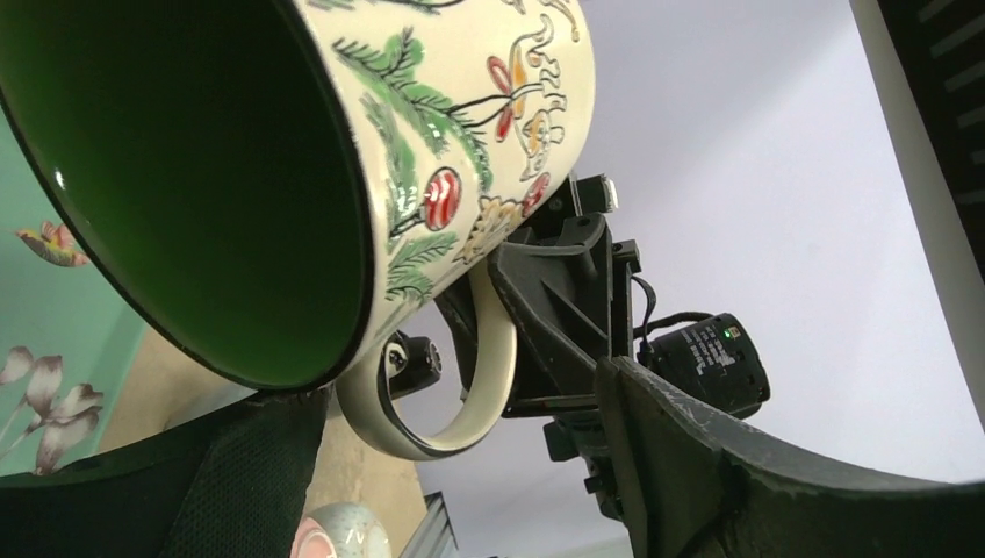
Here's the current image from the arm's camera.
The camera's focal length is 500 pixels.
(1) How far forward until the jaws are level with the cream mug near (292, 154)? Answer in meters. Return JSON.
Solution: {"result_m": 0.039}
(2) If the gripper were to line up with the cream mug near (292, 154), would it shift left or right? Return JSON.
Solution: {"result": "left"}
